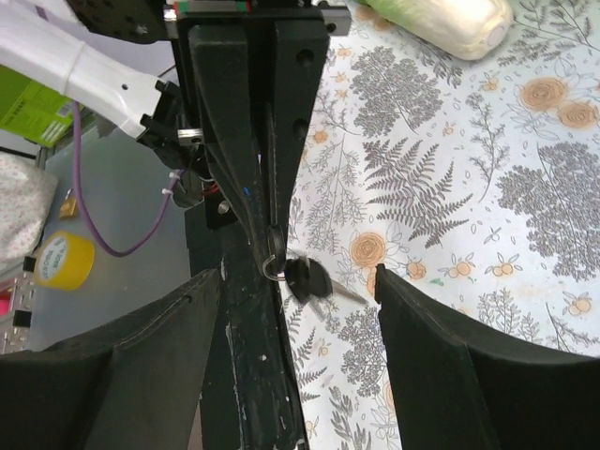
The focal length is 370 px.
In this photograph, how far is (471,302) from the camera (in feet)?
1.103

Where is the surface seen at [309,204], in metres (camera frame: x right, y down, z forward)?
(0.012, -0.030, 0.458)

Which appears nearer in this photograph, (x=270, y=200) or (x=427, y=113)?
(x=270, y=200)

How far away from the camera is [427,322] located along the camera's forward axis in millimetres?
91

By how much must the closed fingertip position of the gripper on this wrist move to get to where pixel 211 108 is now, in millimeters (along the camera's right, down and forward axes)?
(-37, -71, 7)

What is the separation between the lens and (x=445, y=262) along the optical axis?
0.359m

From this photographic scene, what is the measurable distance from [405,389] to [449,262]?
27.3 centimetres

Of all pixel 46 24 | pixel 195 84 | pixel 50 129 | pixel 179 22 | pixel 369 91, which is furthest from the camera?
pixel 50 129

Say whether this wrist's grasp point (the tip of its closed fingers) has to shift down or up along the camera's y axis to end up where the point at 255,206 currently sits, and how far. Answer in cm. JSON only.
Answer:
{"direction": "up", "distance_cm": 3.0}

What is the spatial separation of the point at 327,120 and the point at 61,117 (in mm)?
638

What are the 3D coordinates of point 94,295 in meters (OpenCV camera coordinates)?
(-0.339, 0.110, 0.601)

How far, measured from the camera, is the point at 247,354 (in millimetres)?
427

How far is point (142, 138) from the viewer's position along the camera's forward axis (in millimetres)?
435

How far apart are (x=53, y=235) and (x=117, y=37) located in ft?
1.722

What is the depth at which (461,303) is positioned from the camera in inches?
13.37

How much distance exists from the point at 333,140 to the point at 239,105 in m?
0.330

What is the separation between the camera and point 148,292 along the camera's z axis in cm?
53.7

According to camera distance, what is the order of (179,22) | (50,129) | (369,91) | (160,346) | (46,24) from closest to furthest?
1. (160,346)
2. (179,22)
3. (46,24)
4. (369,91)
5. (50,129)

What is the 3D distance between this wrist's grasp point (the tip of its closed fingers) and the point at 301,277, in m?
0.028

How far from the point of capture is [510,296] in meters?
0.323

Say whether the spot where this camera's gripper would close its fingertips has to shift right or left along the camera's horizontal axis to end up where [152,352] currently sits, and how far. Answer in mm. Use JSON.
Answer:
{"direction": "left", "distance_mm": 32}

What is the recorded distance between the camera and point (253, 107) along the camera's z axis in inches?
7.05

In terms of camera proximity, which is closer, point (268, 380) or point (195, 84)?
point (195, 84)

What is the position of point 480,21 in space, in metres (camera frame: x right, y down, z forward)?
(0.182, -0.210, 0.367)

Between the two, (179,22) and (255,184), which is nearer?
(179,22)

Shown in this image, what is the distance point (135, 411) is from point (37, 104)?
2.886 ft
